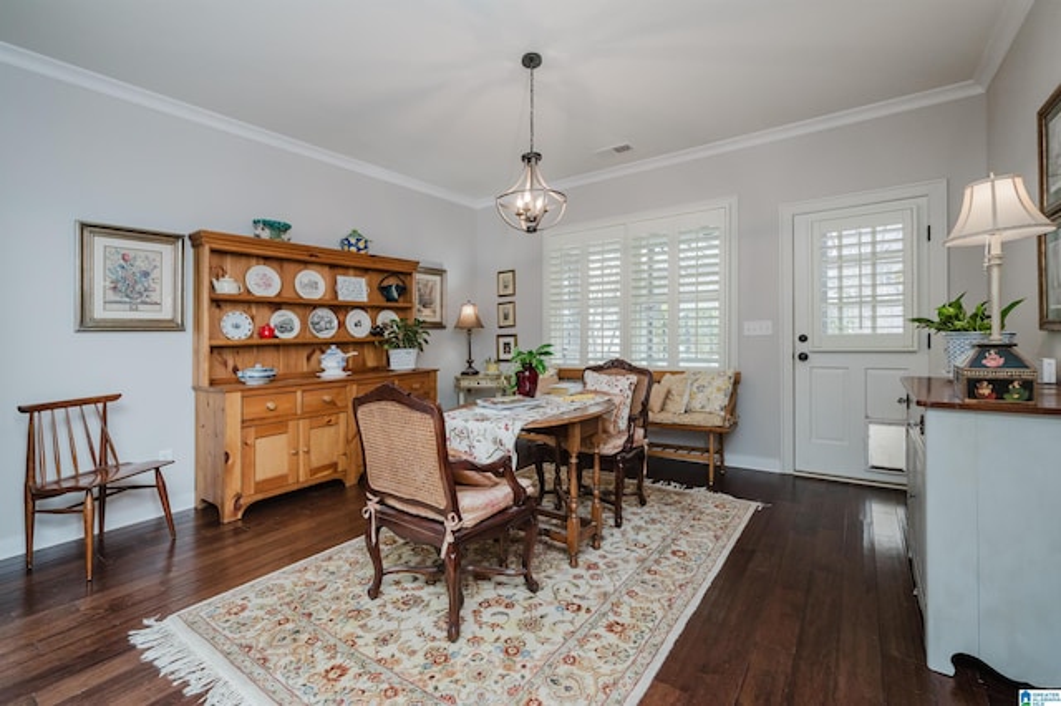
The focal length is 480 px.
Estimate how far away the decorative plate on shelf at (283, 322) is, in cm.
399.8
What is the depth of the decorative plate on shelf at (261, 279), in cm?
386.1
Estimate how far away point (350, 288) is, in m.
4.45
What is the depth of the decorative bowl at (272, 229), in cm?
378.6
